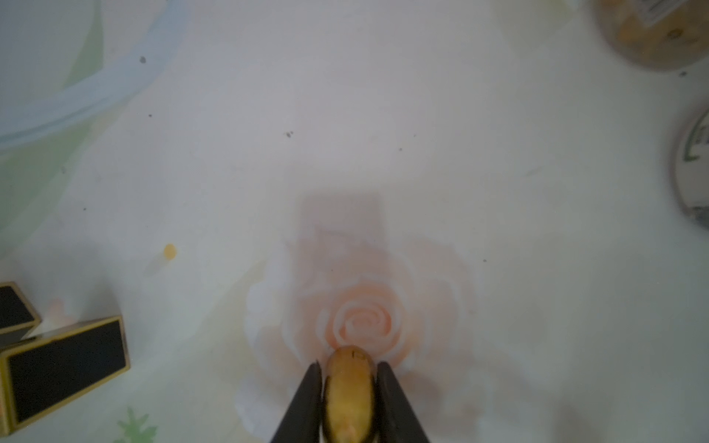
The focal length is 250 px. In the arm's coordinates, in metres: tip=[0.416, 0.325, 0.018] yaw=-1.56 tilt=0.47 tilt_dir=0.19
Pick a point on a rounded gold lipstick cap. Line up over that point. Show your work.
Rounded gold lipstick cap: pixel (349, 387)
Going straight down, the gripper lands at: (349, 373)
Gap right in the image ≈ 0.002 m
Gap up in the image ≈ 0.006 m, after correcting for the viewing angle (in raw pixels, the point is below the landing spot)
Image right, in the arm's axes = (cos(yaw), sin(yaw)) = (cos(-1.56), sin(-1.56)) = (0.011, -1.000)
Image up, in the arm's axes = (-sin(yaw), cos(yaw)) = (1.000, 0.011)
Move = gap right × image right + gap up × image up = 0.002 × (0.011, -1.000) + 0.006 × (1.000, 0.011) = (0.006, -0.002) m
Target = tip + move = (0.416, 0.325) + (0.006, -0.002) = (0.422, 0.323) m
Length of the move = √(0.006² + (-0.002)²) = 0.006 m
Lined up before the move (within 0.02 m)? 0.006 < 0.02, so yes
